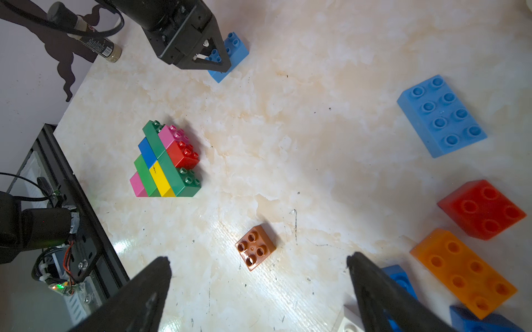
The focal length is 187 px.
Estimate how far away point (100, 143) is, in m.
0.385
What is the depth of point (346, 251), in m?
0.190
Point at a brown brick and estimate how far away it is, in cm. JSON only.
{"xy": [255, 247], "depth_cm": 20.5}
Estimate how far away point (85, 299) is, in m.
0.306
